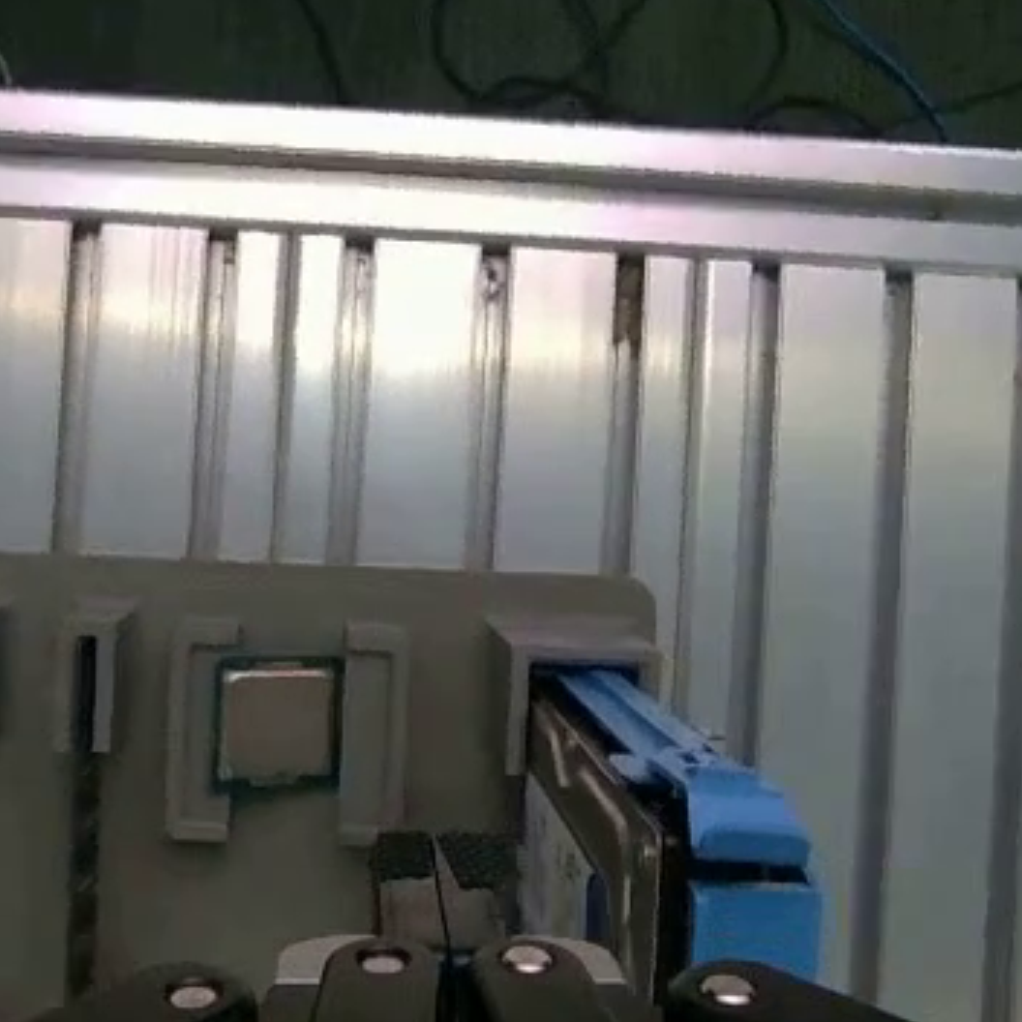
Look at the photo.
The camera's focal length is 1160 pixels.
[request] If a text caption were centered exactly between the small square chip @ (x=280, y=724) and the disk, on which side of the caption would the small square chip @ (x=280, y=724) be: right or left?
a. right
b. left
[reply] b. left
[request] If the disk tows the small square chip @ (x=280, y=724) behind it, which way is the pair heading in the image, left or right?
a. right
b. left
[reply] a. right
